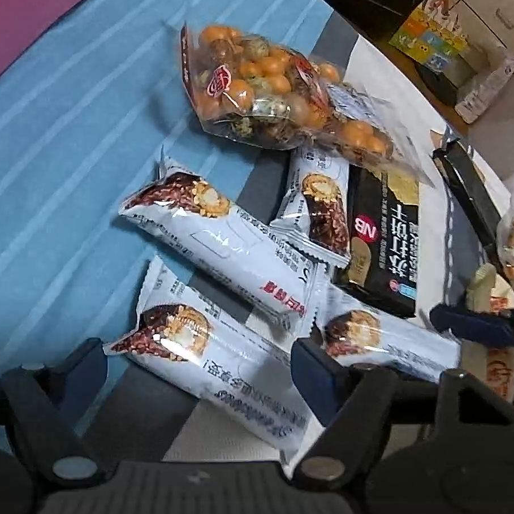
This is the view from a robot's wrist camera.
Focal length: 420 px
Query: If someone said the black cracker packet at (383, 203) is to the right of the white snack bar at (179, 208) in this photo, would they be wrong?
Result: No.
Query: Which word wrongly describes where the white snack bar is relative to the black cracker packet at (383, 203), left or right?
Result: Right.
